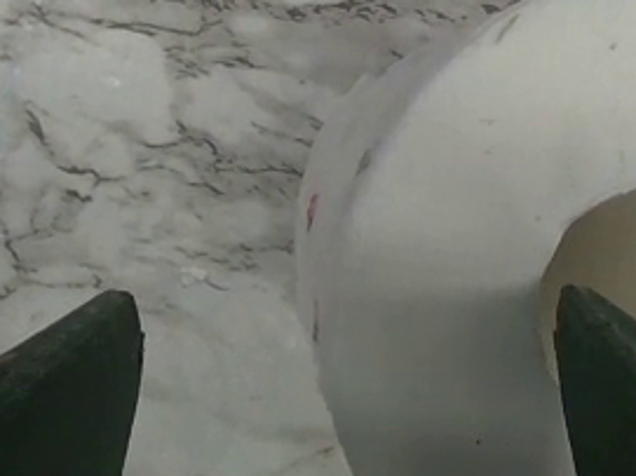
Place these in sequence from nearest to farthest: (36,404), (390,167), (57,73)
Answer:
(36,404) < (390,167) < (57,73)

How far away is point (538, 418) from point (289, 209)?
12.3cm

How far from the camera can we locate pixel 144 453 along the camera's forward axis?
263 millimetres

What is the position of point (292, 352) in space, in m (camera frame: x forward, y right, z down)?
(0.262, -0.007, 0.032)

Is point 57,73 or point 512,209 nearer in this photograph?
point 512,209

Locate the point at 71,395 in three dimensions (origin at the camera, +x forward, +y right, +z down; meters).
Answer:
(0.117, -0.030, 0.019)

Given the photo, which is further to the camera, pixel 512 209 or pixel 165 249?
pixel 165 249

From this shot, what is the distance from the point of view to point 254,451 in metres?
0.265

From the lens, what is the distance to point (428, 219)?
0.469ft

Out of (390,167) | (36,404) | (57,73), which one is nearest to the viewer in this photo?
(36,404)

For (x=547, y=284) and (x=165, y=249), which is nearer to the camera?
(x=547, y=284)

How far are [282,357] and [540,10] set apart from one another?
14.7 cm

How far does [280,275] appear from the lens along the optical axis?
0.259m

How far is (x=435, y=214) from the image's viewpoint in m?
0.143

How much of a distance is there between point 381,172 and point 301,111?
11.7 centimetres

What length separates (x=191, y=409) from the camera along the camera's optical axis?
26.2cm

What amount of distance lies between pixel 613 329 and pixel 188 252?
0.519 feet

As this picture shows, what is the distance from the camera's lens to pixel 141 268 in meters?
0.257

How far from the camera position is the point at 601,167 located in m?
0.144

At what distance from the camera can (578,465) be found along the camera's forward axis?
12.8cm

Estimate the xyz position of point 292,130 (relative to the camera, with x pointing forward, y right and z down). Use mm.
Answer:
(256, -7, -30)

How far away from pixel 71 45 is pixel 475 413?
0.158m

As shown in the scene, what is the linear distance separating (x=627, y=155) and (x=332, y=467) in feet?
0.499
